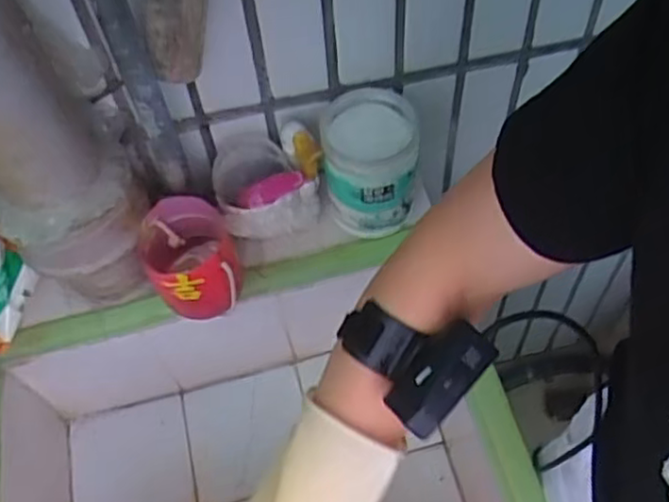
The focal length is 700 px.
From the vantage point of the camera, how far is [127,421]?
0.93 meters

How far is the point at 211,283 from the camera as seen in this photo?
2.287 feet

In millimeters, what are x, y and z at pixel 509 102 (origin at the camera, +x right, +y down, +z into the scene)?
(213, -181, 847)

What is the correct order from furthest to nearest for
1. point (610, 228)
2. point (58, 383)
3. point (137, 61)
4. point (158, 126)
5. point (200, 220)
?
point (58, 383)
point (200, 220)
point (158, 126)
point (137, 61)
point (610, 228)

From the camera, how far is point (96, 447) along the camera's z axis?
3.005ft

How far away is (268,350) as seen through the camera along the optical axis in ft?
3.06

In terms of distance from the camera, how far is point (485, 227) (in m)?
0.42

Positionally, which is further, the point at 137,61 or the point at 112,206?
the point at 112,206

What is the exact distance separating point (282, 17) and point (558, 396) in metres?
1.11

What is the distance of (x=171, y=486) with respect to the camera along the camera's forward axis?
2.889 feet

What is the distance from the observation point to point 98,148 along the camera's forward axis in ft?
2.18

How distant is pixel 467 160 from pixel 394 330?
514mm

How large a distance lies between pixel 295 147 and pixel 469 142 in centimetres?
25.9

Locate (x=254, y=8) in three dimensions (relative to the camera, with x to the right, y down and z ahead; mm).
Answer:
(-77, -234, 672)

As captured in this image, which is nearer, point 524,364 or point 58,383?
point 58,383

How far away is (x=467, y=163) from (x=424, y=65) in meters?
0.18

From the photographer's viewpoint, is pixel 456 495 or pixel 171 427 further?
pixel 171 427

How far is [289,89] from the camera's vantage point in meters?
0.78

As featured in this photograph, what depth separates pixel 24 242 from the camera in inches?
25.66

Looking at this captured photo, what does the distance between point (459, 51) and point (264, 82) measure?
21.7 cm

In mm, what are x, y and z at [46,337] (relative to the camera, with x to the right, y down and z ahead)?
(-319, 96, 771)

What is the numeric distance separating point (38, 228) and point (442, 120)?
474 mm

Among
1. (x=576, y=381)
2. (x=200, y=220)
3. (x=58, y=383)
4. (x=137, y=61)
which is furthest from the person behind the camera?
(x=576, y=381)
